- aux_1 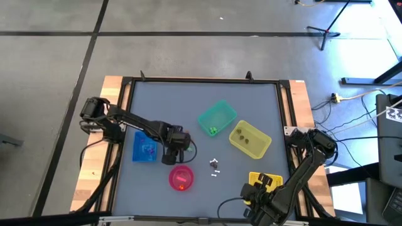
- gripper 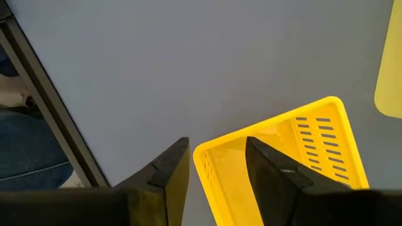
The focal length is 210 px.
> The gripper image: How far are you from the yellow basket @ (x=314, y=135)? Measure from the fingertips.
112 millimeters away.
